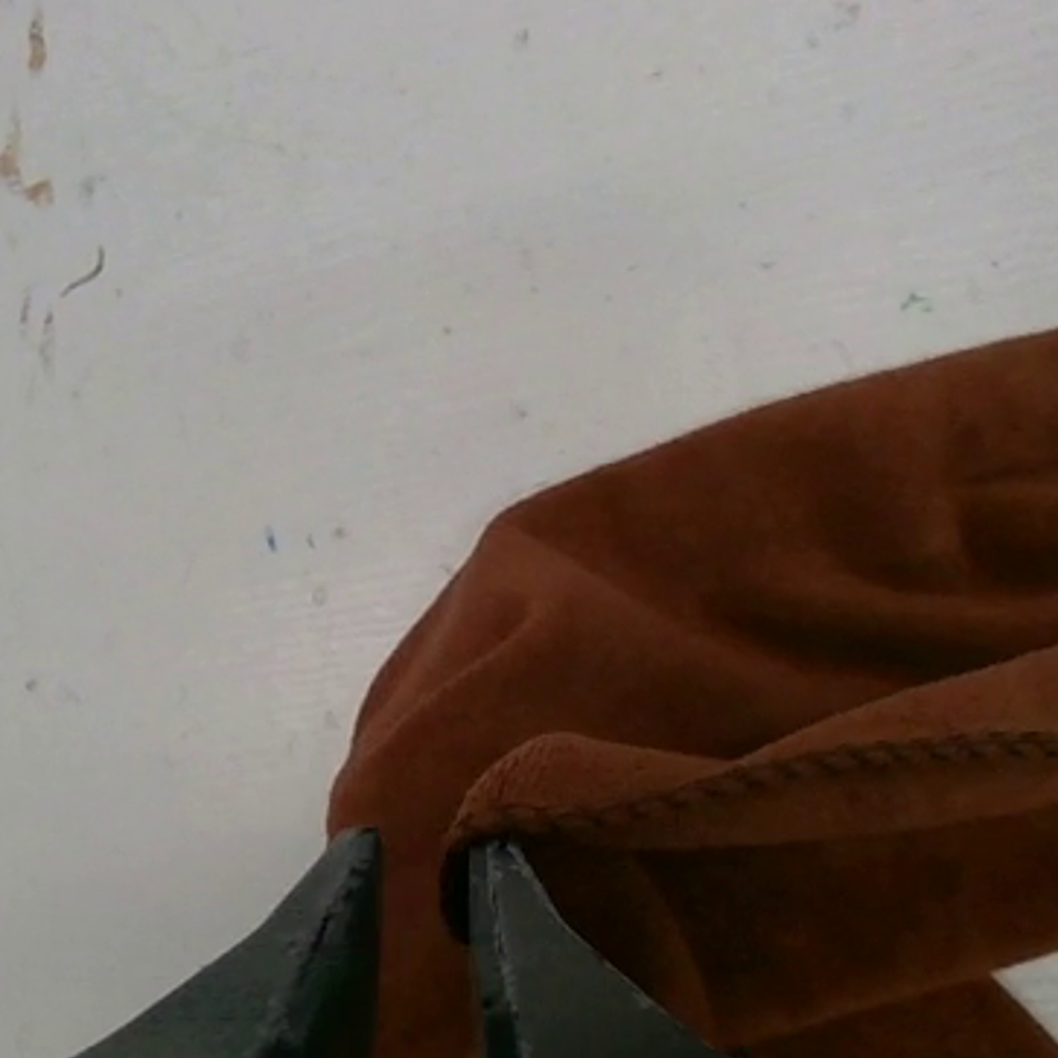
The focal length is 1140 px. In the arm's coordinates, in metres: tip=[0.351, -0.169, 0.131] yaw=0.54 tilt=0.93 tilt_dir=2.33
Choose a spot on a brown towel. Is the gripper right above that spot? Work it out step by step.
Brown towel: at (992, 578)
Where the gripper would land: (513, 818)
Offset right in the image ≈ 0.086 m
Offset up in the image ≈ 0.045 m
Image right, in the arm's axes = (cos(yaw), sin(yaw)) = (cos(0.54), sin(0.54)) = (0.858, 0.514)
Image up, in the arm's axes = (-sin(yaw), cos(yaw)) = (-0.514, 0.858)
Move = offset right * image right + offset up * image up = 0.086 * (0.858, 0.514) + 0.045 * (-0.514, 0.858) = (0.051, 0.083) m
New position = tip + move = (0.351, -0.169) + (0.051, 0.083) = (0.402, -0.086) m
Distance to move = sqrt(0.051^2 + 0.083^2) = 0.097 m
Lined up (within 0.02 m)? 0.097 >= 0.02, so no
